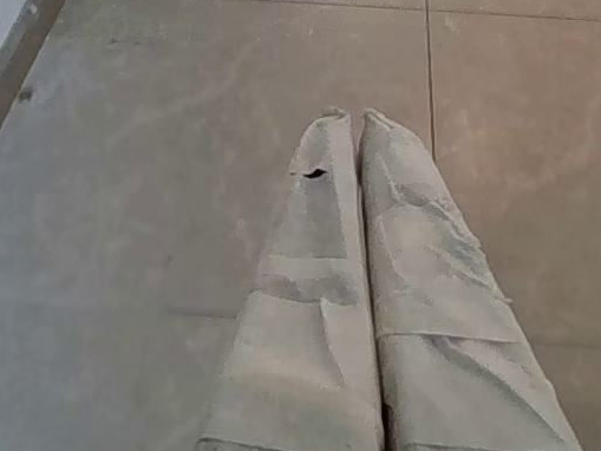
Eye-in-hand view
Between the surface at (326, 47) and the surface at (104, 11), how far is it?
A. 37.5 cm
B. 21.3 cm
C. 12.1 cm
A.
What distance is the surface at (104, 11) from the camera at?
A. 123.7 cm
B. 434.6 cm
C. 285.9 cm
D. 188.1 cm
A.
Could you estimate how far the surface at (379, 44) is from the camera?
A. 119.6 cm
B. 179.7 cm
A.
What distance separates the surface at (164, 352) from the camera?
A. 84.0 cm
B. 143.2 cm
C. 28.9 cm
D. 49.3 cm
A.
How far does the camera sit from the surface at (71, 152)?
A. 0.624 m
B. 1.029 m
B.
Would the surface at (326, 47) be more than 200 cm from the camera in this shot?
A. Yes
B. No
B.
